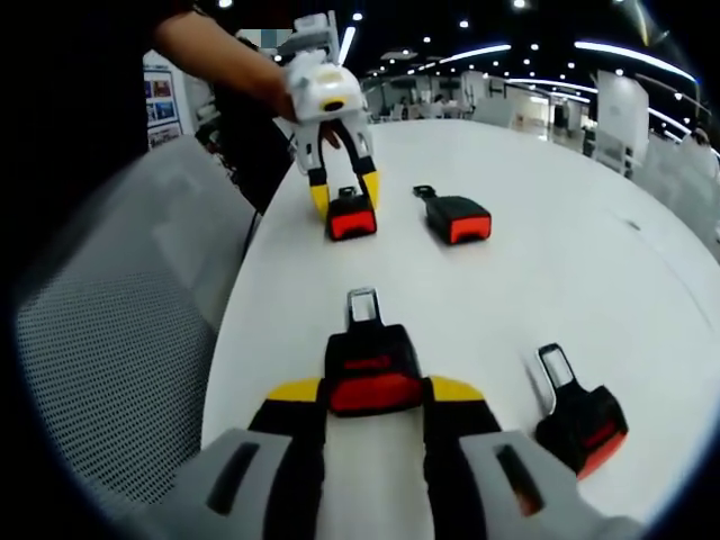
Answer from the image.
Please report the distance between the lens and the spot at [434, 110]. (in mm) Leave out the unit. 4162
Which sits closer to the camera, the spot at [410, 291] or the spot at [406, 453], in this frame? spot at [406, 453]
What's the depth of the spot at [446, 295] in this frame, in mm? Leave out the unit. 172
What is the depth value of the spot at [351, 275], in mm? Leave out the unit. 205
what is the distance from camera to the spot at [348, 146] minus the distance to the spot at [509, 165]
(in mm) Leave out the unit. -150
